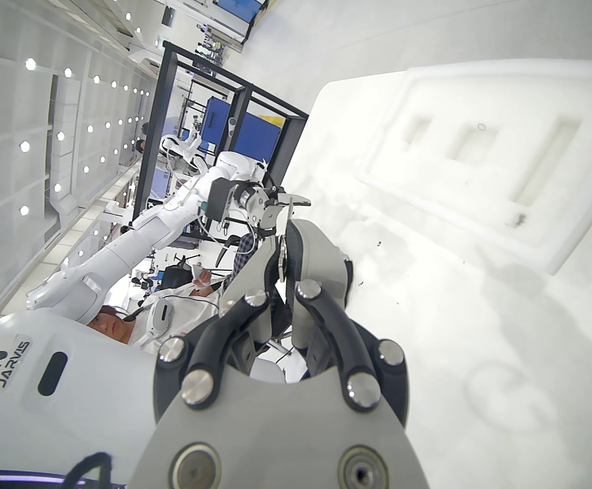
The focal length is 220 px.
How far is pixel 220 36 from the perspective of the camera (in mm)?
4225

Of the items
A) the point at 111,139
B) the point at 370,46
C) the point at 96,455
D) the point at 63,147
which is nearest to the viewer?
the point at 96,455

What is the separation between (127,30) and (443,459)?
702.7 centimetres

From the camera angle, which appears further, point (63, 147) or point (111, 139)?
point (111, 139)

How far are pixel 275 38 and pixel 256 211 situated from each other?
4068mm

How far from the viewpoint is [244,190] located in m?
0.441

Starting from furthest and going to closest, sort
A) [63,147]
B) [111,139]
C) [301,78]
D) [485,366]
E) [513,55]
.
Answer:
1. [111,139]
2. [63,147]
3. [301,78]
4. [513,55]
5. [485,366]

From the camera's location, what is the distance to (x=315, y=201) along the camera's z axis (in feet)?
1.940

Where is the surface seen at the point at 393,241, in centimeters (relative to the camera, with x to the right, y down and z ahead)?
(17.6, 1.3, 37.6)

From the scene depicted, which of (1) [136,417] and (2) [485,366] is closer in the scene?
(2) [485,366]

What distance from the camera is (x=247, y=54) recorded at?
4.416 m

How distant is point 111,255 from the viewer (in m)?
0.516

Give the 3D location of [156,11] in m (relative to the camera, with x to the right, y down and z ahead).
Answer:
(-2.779, -4.614, 4.175)

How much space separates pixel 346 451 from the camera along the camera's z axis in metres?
0.046

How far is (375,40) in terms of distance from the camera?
1.395 metres

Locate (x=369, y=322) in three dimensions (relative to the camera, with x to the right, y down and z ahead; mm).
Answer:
(139, 155, 385)

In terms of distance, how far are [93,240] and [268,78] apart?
463.5cm

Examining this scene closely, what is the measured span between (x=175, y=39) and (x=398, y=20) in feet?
17.742

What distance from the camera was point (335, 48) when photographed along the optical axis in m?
1.790

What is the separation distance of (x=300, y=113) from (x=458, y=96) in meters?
0.863

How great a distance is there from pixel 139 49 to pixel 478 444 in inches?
276.86

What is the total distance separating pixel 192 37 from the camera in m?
4.527

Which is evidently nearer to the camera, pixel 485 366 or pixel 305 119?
pixel 485 366
